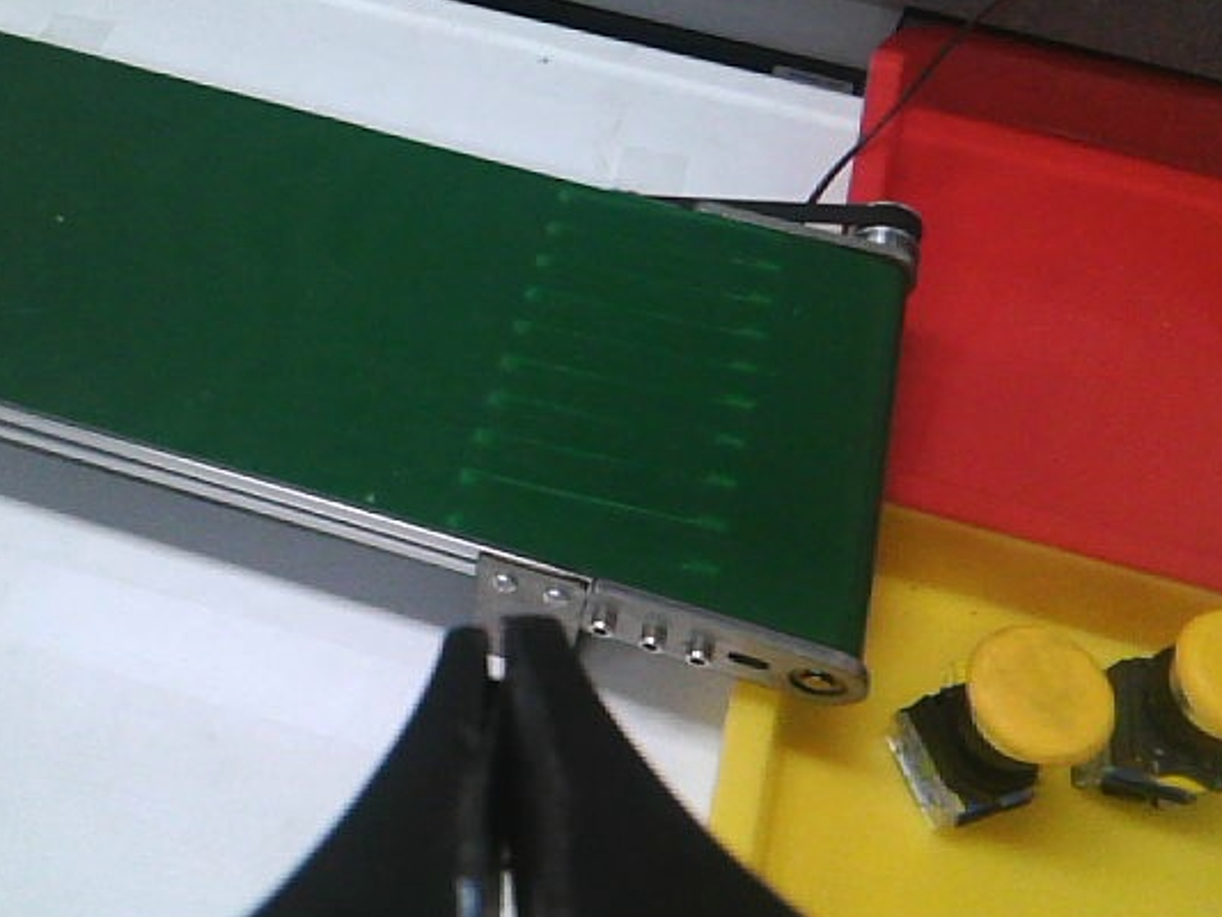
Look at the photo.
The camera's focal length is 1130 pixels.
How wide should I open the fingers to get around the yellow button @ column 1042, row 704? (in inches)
1.5 in
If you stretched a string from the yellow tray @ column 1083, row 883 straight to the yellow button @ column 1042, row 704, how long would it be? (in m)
0.088 m
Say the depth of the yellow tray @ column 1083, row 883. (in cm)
34.9 cm
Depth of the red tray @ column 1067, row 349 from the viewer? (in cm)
45.9 cm
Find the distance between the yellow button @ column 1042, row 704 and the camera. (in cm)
30.4 cm
